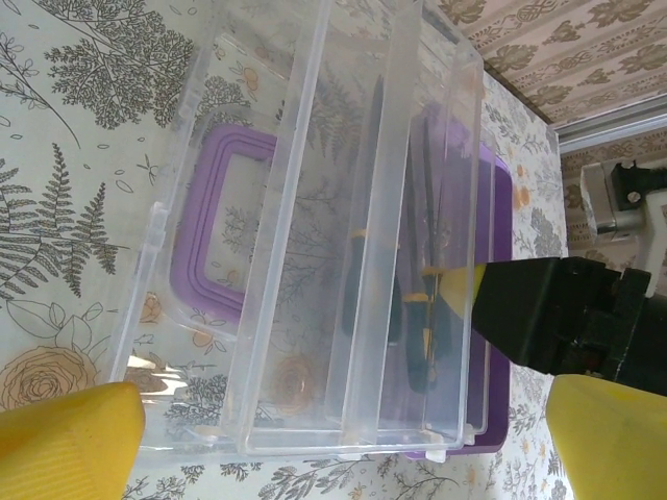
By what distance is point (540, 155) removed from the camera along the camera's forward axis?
2.228 feet

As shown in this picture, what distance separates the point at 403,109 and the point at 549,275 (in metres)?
0.112

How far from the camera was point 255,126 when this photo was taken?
0.955 feet

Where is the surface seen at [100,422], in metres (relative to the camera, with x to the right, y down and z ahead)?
(-0.047, 0.034, 0.080)

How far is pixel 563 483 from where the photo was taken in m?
0.593

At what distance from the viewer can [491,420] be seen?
13.36 inches

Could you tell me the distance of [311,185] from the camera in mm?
320

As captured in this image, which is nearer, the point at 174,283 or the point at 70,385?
the point at 70,385

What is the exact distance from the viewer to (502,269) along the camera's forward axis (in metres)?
0.224

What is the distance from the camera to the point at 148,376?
223 millimetres

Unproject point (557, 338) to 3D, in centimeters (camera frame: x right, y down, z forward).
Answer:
(11.0, 4.4, 20.1)

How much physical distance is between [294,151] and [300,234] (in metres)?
0.162

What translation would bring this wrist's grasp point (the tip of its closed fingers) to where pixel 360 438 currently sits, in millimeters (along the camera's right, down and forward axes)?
(7, 39, 64)

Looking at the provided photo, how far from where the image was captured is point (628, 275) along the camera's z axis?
187 mm

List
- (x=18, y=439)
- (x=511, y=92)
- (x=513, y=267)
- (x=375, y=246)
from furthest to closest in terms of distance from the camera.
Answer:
1. (x=511, y=92)
2. (x=513, y=267)
3. (x=375, y=246)
4. (x=18, y=439)

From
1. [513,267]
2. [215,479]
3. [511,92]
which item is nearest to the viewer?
[513,267]

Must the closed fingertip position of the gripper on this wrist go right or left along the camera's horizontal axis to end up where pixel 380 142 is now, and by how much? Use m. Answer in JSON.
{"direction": "right", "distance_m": 0.021}

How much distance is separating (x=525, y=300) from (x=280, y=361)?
16.4 centimetres

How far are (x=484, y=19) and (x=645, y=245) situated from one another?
16.38 inches

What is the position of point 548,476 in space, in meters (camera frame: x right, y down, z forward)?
(0.296, 0.317, 0.562)

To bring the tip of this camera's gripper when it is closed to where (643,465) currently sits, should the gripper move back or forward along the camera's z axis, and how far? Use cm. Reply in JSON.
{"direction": "back", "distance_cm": 2.8}

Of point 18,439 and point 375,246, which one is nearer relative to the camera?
point 18,439

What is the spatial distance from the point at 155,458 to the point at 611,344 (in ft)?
0.787

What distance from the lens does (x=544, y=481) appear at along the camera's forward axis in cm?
55.0

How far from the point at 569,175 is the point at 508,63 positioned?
30.9 cm

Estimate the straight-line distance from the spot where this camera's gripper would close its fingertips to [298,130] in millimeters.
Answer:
99

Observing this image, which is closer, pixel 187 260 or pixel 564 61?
pixel 187 260
